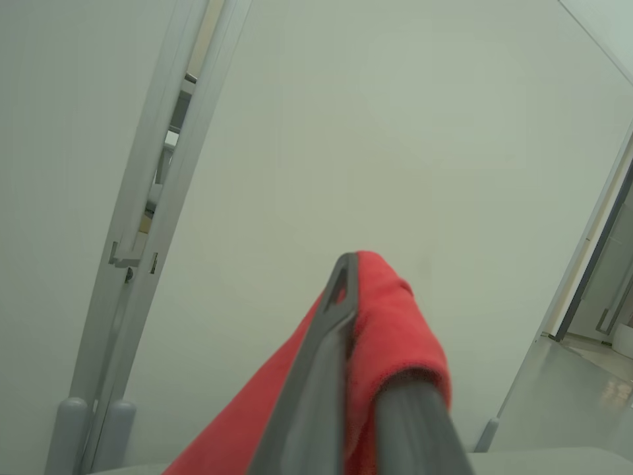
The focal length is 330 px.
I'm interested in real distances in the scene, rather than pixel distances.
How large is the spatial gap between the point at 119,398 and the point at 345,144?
56.6 cm

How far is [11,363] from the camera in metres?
0.49

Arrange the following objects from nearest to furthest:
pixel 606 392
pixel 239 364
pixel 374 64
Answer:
1. pixel 374 64
2. pixel 239 364
3. pixel 606 392

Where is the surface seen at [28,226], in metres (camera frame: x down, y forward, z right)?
(-0.015, 0.460, -0.389)

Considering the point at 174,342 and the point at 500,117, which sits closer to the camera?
the point at 174,342

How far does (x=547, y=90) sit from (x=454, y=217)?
1.167 feet

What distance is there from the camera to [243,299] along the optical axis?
57.4 centimetres

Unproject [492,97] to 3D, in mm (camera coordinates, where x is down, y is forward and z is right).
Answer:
(-285, 623, 360)

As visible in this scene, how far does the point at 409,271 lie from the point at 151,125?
52.0 cm

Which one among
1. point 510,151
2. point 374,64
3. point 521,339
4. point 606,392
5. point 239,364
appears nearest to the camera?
point 374,64

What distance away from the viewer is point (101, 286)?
1.662ft

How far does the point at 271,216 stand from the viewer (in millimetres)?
553

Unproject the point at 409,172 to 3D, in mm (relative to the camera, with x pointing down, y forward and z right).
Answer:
(-125, 608, 179)

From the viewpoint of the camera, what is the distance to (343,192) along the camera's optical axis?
58.0 centimetres

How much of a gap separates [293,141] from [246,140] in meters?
0.07

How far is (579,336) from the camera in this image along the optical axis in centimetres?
348.6

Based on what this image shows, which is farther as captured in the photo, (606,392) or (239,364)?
(606,392)

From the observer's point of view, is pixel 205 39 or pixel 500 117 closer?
pixel 205 39

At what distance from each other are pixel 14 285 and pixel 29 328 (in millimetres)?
68

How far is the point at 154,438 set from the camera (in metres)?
0.59

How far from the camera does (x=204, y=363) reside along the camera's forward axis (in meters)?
0.58

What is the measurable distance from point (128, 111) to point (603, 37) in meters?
1.00

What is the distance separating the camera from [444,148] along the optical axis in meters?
0.62
